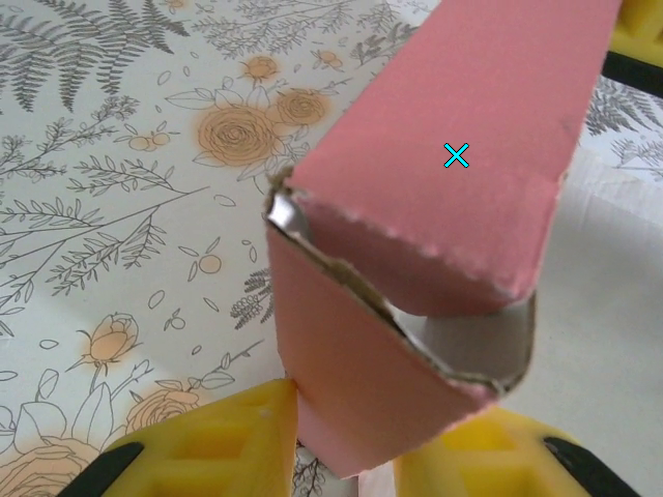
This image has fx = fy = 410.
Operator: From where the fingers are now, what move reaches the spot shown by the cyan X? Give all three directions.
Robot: right: 1.4 centimeters, up: 6.0 centimeters, back: 1.6 centimeters
